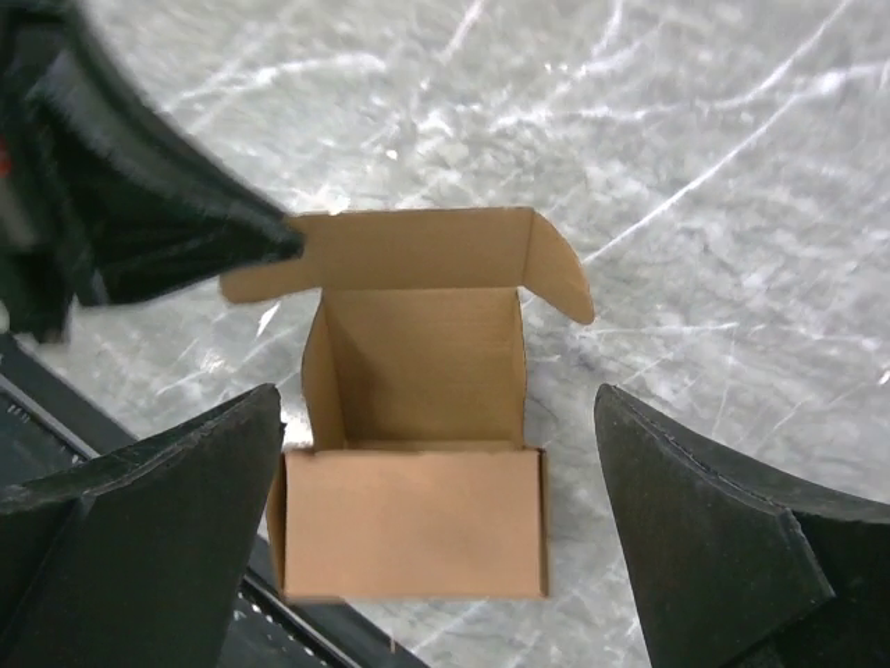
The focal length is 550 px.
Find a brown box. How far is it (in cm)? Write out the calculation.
Pixel: (415, 497)
Opposite edges: (406, 212), (409, 596)
Span in the image = √((409 − 406)² + (596 − 212)²) = 384 px
Real span ≈ 15.9 cm
Distance from the camera = focal length × real span ÷ span in the image = 550 × 15.9 ÷ 384 = 22.8 cm
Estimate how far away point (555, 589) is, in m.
0.311
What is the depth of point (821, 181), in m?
0.330
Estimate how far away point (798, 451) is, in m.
0.305
